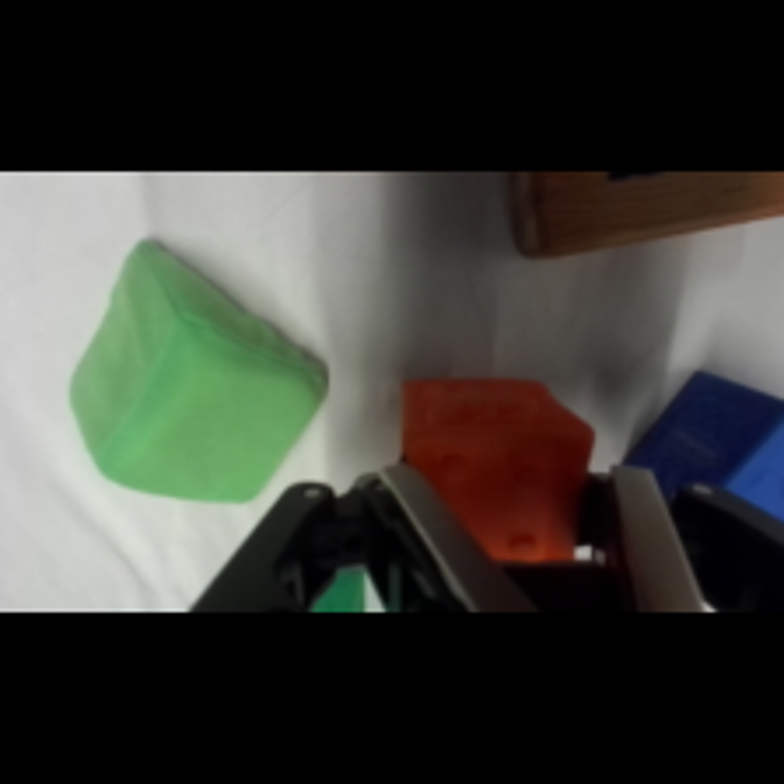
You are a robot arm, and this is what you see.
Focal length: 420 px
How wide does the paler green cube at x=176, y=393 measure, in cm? 9
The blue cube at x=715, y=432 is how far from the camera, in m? 0.16
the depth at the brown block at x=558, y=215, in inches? 5
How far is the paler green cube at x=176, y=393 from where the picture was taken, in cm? 15
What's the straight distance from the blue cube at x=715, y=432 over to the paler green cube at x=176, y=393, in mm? 201
